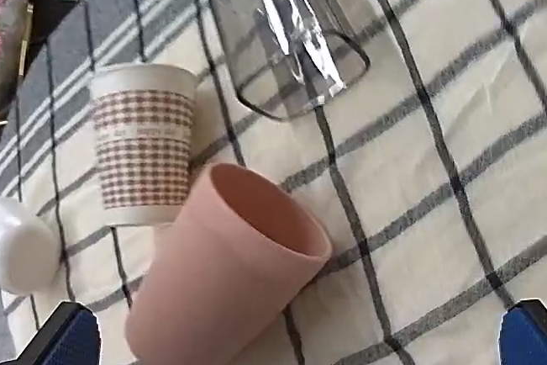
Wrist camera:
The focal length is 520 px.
Which direction of camera yaw, left or right, would take the white cup at 11,245 farther from the middle of the image? Answer: right
If the robot exchanged the positions of the white cup at 11,245 and the patterned paper cup at 145,140, would the white cup at 11,245 appear on the left or right of the patterned paper cup at 145,140? Answer: right
